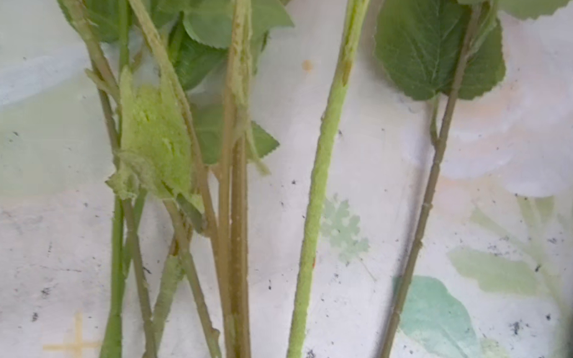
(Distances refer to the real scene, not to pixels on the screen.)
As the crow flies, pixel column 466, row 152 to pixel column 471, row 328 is three inches.
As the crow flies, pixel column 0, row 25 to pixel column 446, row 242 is ten inches.
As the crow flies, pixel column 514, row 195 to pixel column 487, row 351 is three inches.
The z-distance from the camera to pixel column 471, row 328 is eight inches.
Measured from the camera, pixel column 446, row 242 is nine inches away.
